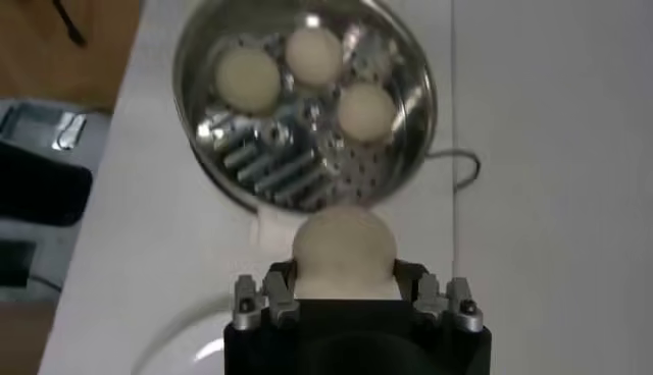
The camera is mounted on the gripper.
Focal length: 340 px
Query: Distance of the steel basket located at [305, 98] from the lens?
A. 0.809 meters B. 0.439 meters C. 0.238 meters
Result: B. 0.439 meters
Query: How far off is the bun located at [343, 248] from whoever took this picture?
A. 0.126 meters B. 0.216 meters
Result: B. 0.216 meters
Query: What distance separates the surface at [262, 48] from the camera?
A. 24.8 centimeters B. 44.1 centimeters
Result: B. 44.1 centimeters
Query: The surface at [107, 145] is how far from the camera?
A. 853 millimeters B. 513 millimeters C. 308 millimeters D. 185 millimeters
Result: B. 513 millimeters
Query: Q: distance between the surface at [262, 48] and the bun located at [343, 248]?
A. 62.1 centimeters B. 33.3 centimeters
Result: B. 33.3 centimeters
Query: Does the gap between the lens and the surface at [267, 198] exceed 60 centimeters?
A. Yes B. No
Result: B. No
